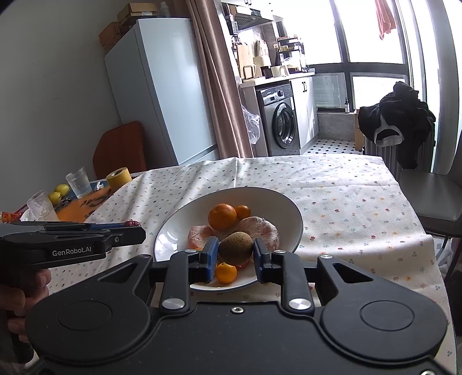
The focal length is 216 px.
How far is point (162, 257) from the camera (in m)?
0.263
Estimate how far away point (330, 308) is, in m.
0.051
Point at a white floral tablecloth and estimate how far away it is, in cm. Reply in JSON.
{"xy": [346, 196], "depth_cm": 33.8}
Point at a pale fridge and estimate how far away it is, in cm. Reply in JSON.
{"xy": [162, 95], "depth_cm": 98.3}
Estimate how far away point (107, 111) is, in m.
1.207
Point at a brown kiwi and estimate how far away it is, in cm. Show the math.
Position in the image: (235, 248)
Opposite edges: (230, 264), (241, 231)
Size in the image = sqrt((241 - 230)**2 + (264 - 231)**2) = 35 px
Actual size ~ 2.2 cm
Distance from the camera = focal length * actual size / size in the image = 216 * 2.2 / 35 = 13.6 cm
